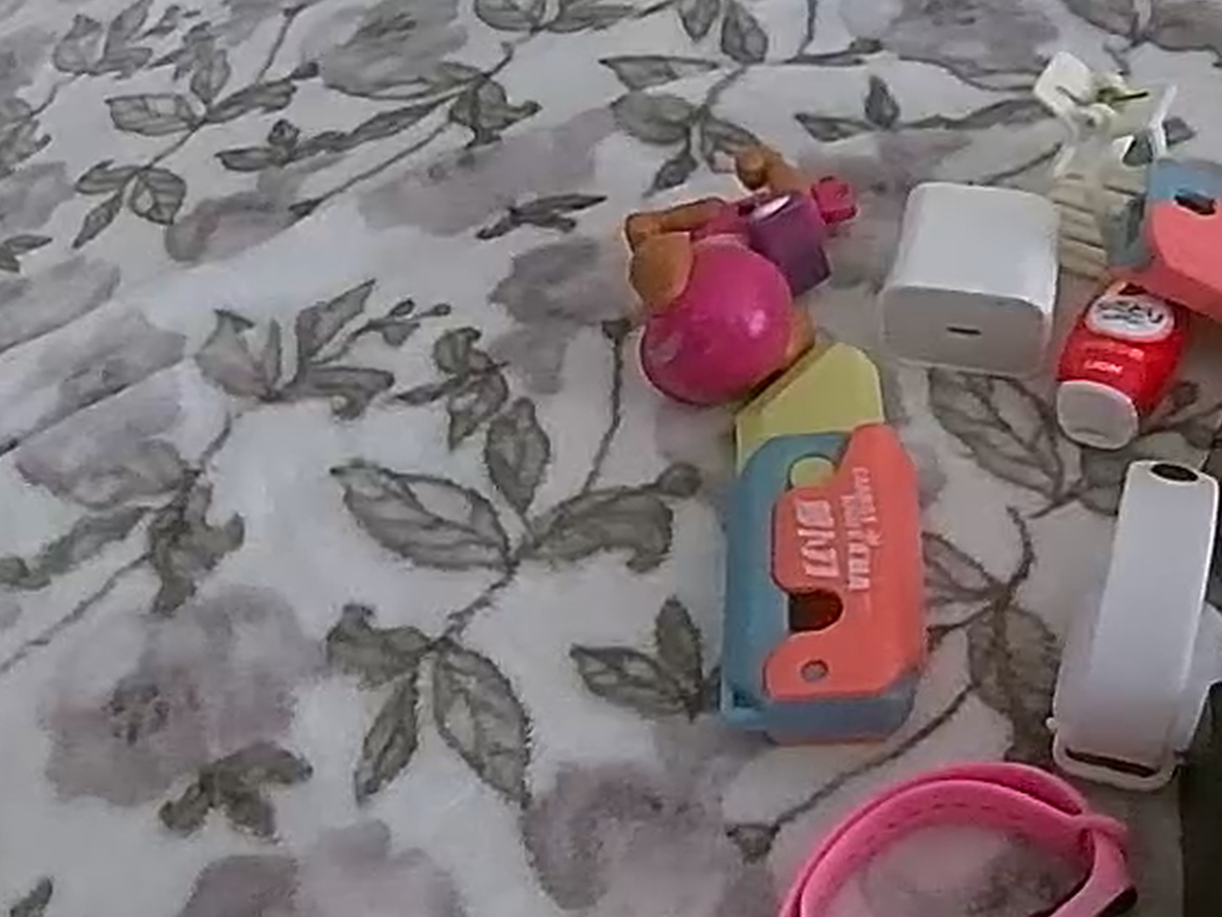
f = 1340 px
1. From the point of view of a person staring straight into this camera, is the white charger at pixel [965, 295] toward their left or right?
left
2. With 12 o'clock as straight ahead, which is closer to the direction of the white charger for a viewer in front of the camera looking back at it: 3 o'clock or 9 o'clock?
9 o'clock
